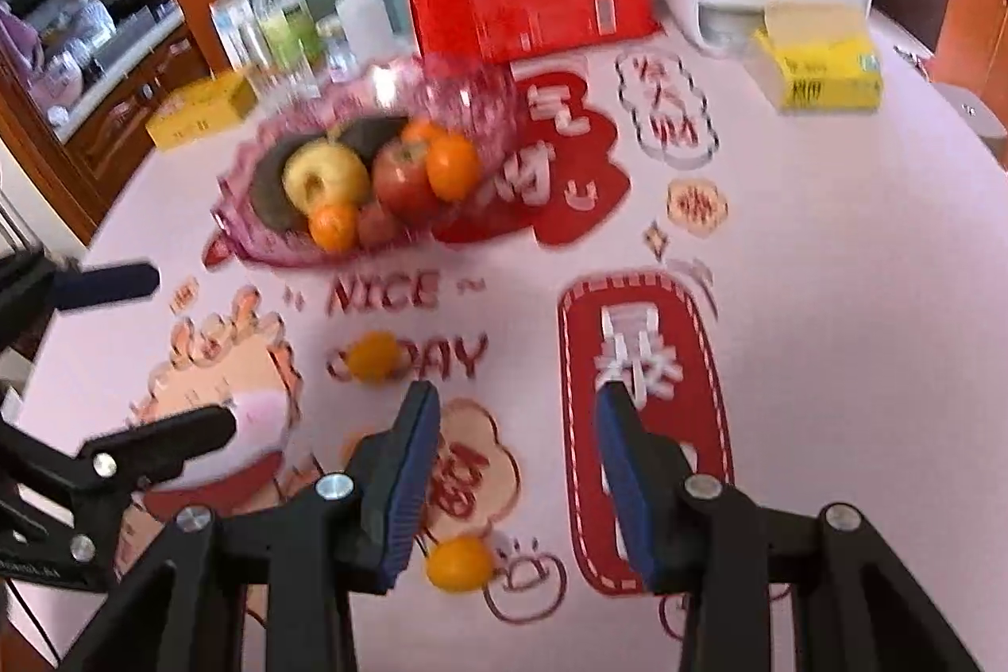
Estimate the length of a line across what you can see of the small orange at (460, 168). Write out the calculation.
Real size ~ 3.7 cm
Edges: (426, 168), (481, 168)
Size in pixels = 481 - 426 = 55 px
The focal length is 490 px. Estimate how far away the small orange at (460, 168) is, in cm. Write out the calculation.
Depth = focal length * real size / size in pixels = 490 * 3.7 / 55 = 33.0 cm
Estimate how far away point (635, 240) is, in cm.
34.8
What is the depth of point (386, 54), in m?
0.585
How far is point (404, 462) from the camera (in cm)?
8.2
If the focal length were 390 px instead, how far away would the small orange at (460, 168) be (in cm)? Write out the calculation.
Depth = focal length * real size / size in pixels = 390 * 3.7 / 55 = 26.2 cm
